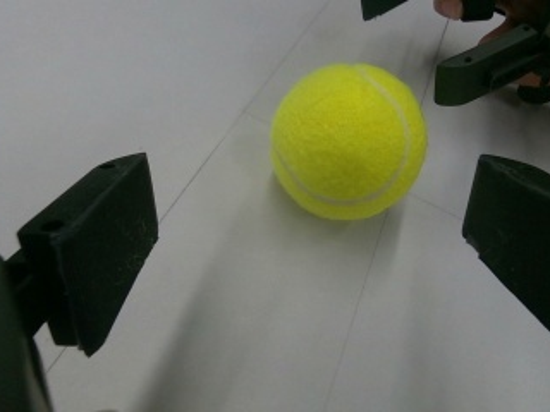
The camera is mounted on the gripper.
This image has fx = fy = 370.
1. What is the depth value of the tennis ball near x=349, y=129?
It's 13.2 cm away.
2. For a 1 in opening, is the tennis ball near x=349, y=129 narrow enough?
Nope.
